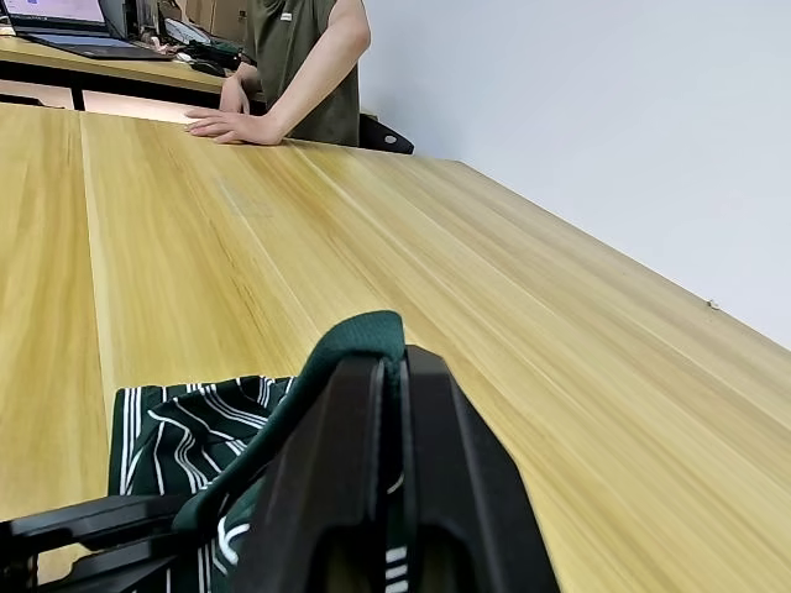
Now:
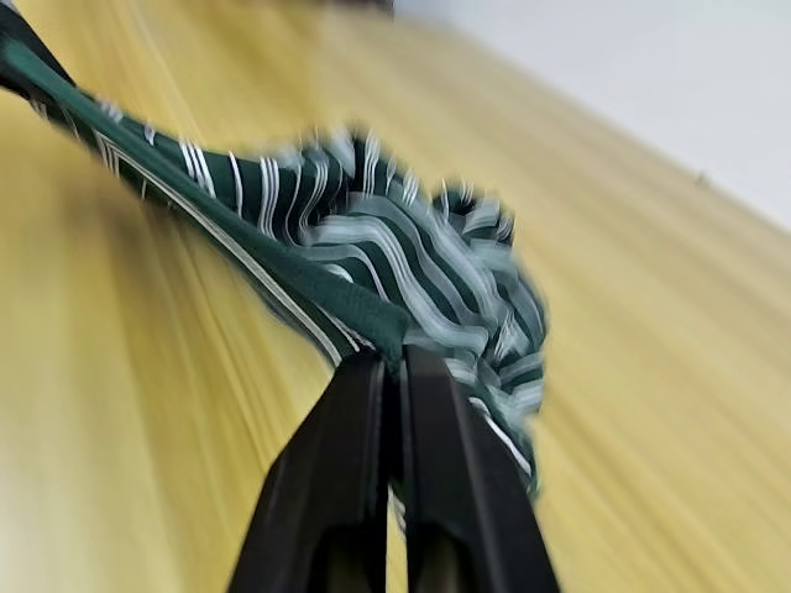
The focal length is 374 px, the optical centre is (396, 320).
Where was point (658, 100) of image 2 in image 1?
[681, 224]
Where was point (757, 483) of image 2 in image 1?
out of view
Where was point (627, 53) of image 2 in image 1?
[647, 183]
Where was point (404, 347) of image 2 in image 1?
on the gripper
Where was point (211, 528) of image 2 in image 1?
out of view
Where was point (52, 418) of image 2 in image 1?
out of view
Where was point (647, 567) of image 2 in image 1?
out of view
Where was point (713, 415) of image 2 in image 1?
out of view
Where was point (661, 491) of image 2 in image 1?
out of view
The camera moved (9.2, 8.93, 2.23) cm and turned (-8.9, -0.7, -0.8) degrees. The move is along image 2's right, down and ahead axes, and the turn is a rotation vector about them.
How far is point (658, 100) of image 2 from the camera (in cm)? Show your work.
Same point in image 1: (681, 224)
Lens distortion: small
Without the rotation = (681, 224) rotated by (8.9, 0.7, 0.8) degrees = (706, 162)
Parallax in y = 162 - 100 = 62 px
Pixels from centre = 162 - 320 = -158 px
Depth = (focal length × move down - pixels from centre × move ahead) / parallax = (374 × 8.93 - (-158) × 2.23) / 62 = (3339.82 - (-352.34)) / 62 = 3692.16 / 62 = 59.6 cm
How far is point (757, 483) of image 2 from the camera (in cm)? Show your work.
Same point in image 1: out of view, so can't triangulate
Depth ≈ 23.7 cm
